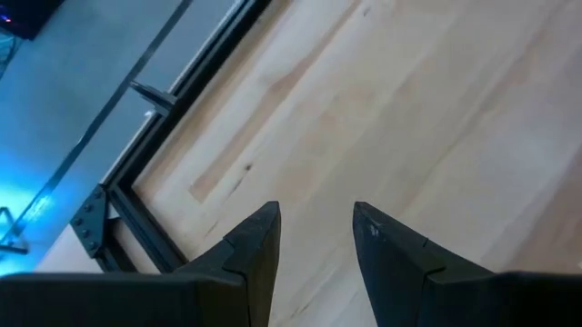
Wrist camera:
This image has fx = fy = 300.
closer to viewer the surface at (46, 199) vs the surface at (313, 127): surface at (313, 127)
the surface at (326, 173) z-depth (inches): 11
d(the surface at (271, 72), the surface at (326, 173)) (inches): 5
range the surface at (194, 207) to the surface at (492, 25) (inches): 13
